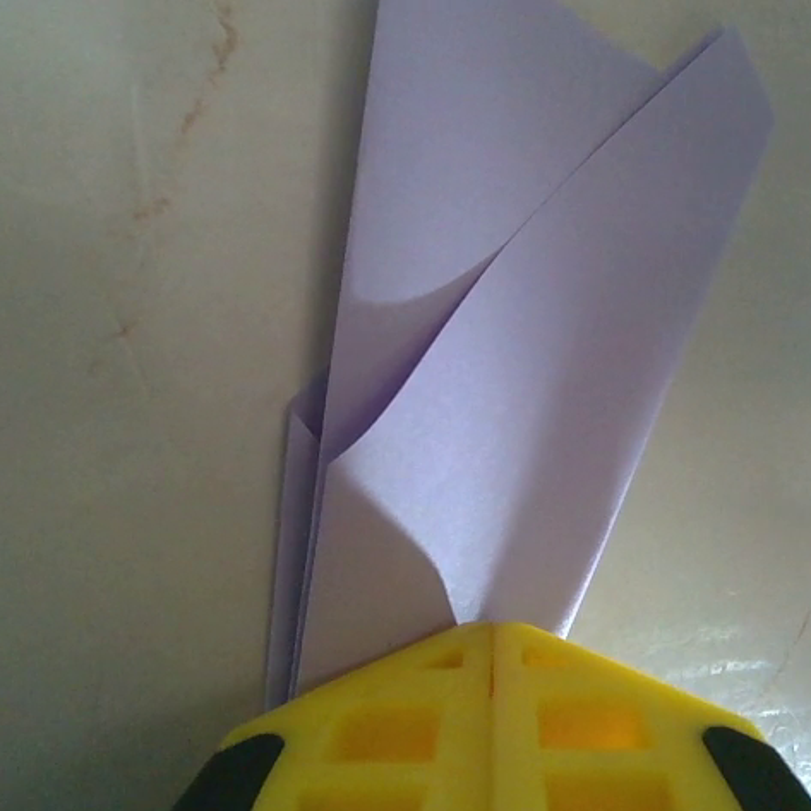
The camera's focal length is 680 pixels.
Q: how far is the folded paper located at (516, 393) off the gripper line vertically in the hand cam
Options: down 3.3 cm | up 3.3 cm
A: up 3.3 cm
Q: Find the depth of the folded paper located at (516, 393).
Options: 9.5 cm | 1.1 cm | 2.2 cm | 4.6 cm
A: 9.5 cm
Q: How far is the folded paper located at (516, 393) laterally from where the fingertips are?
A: right 0.3 cm
